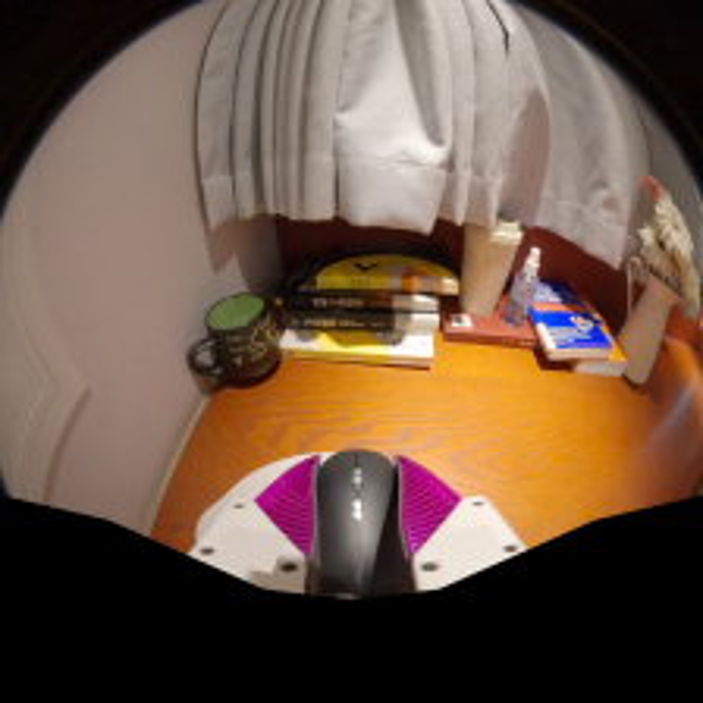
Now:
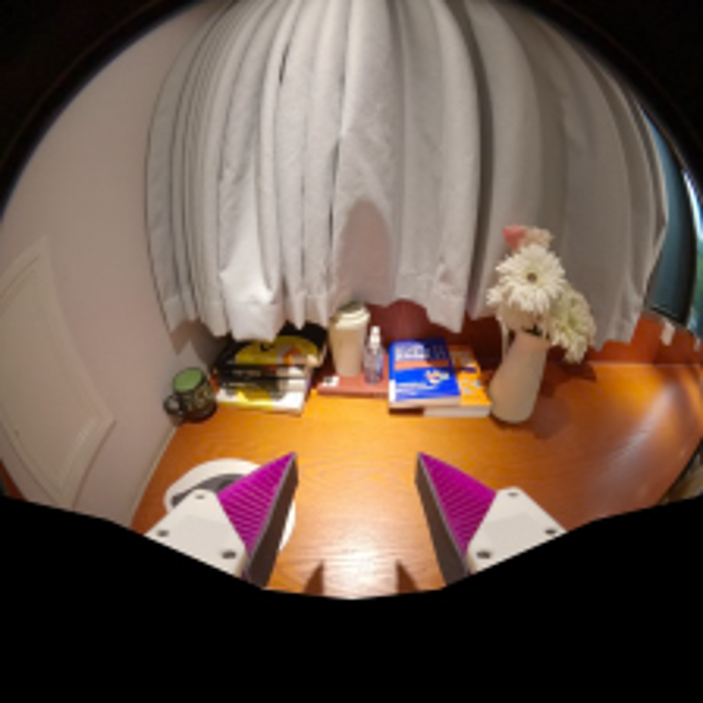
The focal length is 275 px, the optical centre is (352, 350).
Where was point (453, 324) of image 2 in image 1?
[615, 259]
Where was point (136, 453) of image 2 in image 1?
[137, 452]
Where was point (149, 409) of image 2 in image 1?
[160, 366]
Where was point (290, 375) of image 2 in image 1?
[415, 305]
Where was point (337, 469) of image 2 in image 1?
[509, 451]
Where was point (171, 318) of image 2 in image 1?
[213, 208]
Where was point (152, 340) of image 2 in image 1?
[176, 238]
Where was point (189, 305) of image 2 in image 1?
[247, 193]
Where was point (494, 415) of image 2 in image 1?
[625, 375]
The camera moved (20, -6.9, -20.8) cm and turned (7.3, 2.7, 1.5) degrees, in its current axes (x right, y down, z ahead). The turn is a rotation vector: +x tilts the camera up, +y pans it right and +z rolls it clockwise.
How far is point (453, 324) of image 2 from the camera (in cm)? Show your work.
Match in image 1: (615, 259)
Lens distortion: too large to triangulate
Estimated depth ≈ 48.3 cm
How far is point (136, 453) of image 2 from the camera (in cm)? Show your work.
Match in image 1: (137, 452)
Lens distortion: too large to triangulate
Estimated depth ≈ 38.6 cm
